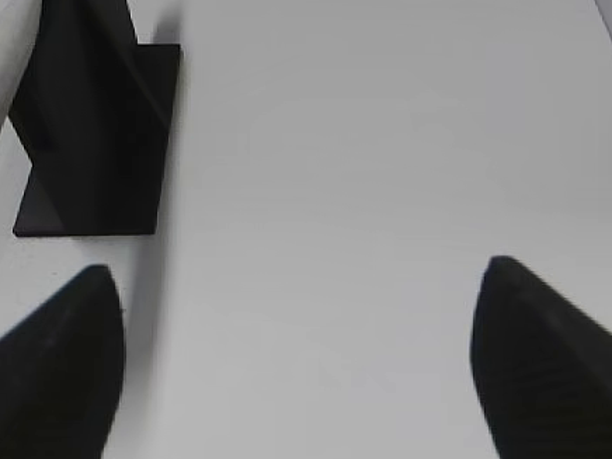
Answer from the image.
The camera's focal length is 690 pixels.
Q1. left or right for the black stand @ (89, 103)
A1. Left.

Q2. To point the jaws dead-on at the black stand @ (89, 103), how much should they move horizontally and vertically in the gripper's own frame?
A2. Left by 10.7 cm, then down by 4.2 cm.

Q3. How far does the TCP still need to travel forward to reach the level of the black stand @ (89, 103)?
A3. About 24.7 cm.

